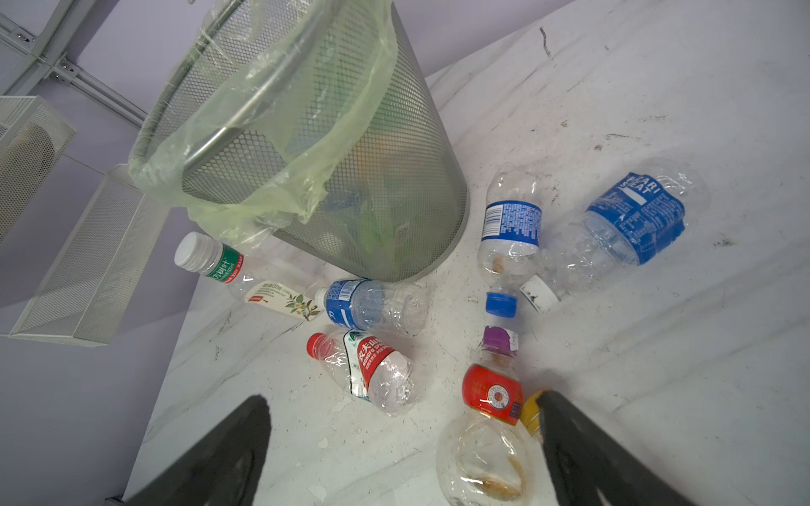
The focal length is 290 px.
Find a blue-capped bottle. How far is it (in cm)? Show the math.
Pixel: (510, 236)
Edges: (499, 316), (520, 168)
Size in the image = √((520 − 499)² + (316 − 168)²) = 149 px
Actual size ≈ 15.7 cm
Depth = focal length × actual size ÷ size in the image = 290 × 15.7 ÷ 149 = 30.6 cm
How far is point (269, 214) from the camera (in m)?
0.191
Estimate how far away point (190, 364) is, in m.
0.583
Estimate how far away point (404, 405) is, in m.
0.323
